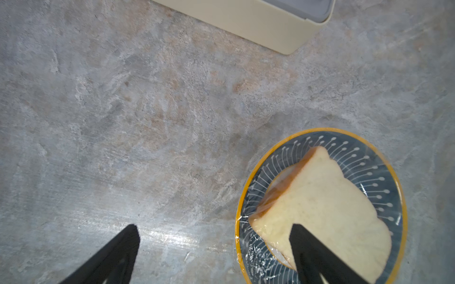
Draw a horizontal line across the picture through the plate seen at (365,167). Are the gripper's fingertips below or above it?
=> Below
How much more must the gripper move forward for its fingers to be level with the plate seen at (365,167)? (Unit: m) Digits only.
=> 0.100
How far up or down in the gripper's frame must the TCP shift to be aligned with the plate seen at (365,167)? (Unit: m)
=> down by 0.025
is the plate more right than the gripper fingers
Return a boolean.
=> True
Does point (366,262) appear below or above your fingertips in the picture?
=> Below
